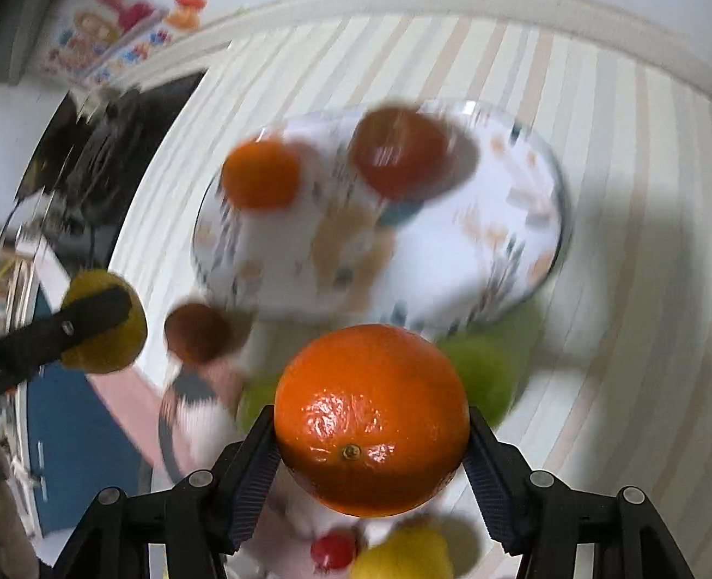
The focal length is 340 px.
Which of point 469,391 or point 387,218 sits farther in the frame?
point 387,218

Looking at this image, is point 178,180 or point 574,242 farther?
point 178,180

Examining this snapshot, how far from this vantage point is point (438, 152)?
163 mm

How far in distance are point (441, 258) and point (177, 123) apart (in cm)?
42.0

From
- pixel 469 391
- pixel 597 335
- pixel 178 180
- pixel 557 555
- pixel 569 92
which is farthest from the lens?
pixel 178 180

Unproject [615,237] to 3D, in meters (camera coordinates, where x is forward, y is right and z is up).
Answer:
(0.165, 0.163, 0.038)

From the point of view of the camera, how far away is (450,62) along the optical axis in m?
0.239

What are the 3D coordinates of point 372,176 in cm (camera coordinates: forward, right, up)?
(18.5, 0.9, 6.4)

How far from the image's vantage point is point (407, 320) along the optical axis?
181 mm

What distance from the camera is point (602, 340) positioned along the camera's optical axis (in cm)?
15.7

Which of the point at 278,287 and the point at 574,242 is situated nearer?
the point at 574,242

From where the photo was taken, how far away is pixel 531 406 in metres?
0.167

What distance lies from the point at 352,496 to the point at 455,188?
186 mm

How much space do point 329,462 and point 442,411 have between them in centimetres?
3.3

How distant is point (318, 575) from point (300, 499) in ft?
0.226

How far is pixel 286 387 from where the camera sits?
92mm

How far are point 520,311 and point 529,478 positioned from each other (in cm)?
13.3

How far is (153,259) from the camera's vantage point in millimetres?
330

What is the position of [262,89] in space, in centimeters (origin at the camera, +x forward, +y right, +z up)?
(32.4, -10.7, 22.9)

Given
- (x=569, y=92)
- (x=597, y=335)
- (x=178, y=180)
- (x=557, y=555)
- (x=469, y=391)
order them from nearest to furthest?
(x=557, y=555), (x=469, y=391), (x=597, y=335), (x=569, y=92), (x=178, y=180)

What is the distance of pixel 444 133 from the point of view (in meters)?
0.163

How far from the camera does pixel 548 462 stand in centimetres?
15.4

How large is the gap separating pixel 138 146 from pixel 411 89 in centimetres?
43.3
